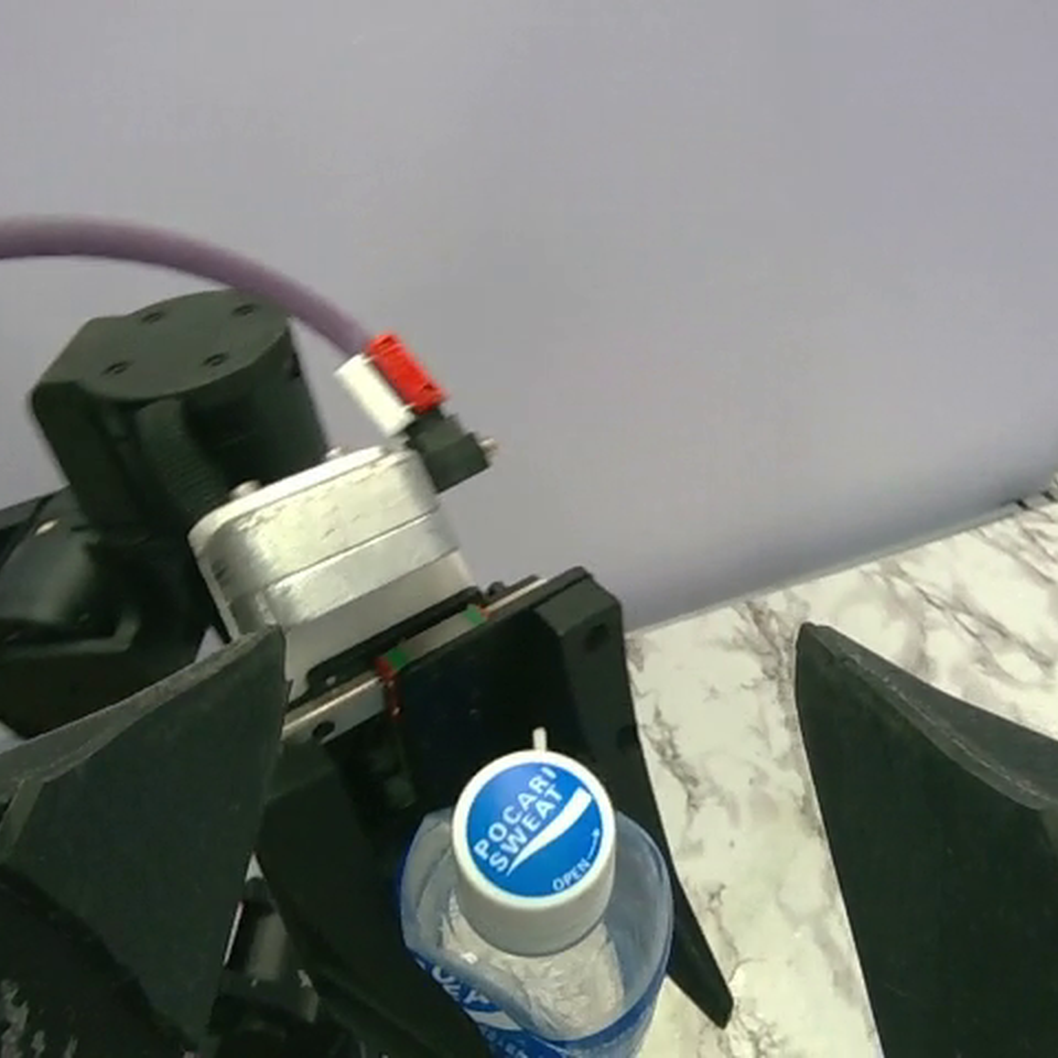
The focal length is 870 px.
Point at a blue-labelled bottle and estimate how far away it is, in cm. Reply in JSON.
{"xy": [532, 891], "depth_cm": 14.3}
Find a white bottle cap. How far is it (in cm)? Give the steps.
Position in the image: (532, 821)
Opposite edges: (534, 750), (534, 955)
Span in the image = 955 − 750 = 205 px
Physical span ≈ 3.6 cm
Depth = focal length × physical span / span in the image = 870 × 3.6 / 205 = 15.3 cm
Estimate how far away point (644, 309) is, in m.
0.637
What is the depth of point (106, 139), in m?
0.479
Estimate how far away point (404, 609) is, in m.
0.212
